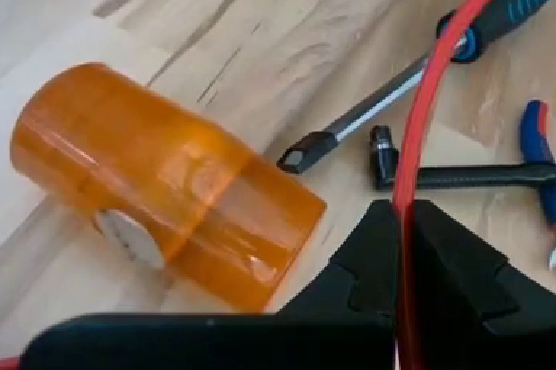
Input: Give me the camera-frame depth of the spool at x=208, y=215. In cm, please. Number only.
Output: 14.5
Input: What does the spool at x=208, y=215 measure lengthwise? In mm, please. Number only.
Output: 97
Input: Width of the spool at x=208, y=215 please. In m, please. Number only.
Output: 0.048
